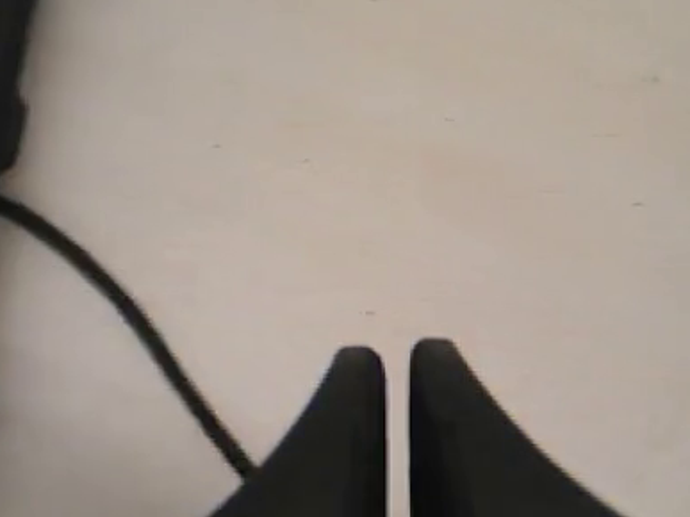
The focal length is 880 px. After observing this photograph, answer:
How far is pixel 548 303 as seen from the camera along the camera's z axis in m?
0.379

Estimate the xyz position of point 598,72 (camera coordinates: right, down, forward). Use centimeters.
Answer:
(11.9, -8.8, 40.9)

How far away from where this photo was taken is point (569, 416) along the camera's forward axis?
37.1cm

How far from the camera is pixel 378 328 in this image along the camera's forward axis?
363mm

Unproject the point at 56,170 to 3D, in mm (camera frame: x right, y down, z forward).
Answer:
(-115, -35, 351)

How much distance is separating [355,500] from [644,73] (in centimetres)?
38.0

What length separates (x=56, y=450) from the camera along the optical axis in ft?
1.085

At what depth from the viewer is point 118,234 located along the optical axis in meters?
0.350

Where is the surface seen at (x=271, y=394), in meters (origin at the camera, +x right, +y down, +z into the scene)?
(-0.029, 0.053, 0.349)

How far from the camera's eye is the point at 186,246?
354 millimetres

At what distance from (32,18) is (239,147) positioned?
100 mm

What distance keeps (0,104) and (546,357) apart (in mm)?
235

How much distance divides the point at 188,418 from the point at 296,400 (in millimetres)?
42

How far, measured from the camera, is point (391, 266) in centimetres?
36.9

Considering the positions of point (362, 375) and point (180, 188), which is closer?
point (362, 375)

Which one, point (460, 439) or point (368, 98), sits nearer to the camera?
point (460, 439)

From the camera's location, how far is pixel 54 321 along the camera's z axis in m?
0.339

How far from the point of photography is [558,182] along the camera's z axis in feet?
1.287

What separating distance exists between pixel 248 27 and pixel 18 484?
20.4cm

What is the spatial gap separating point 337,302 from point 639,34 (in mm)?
200
